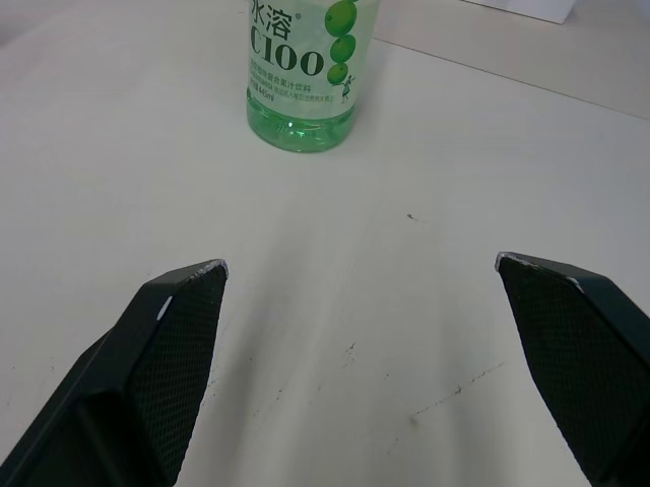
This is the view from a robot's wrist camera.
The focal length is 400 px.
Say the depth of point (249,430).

0.13m

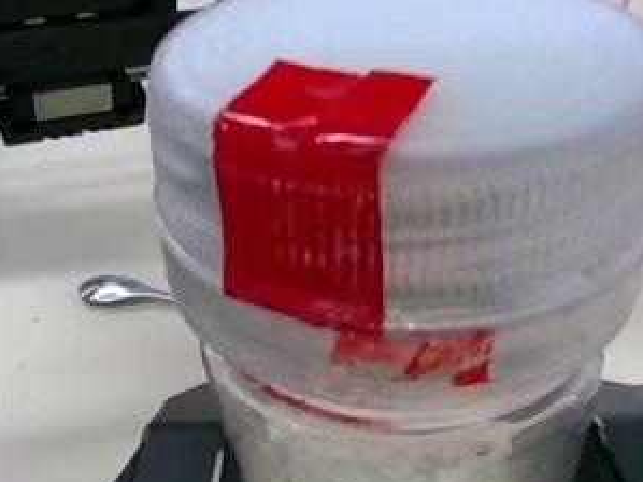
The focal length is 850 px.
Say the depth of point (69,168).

0.42m

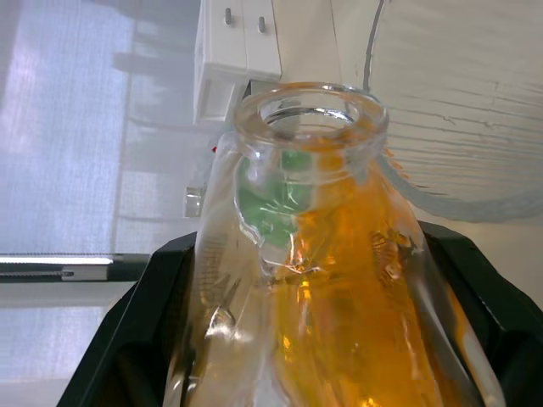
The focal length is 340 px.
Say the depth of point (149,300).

0.06m

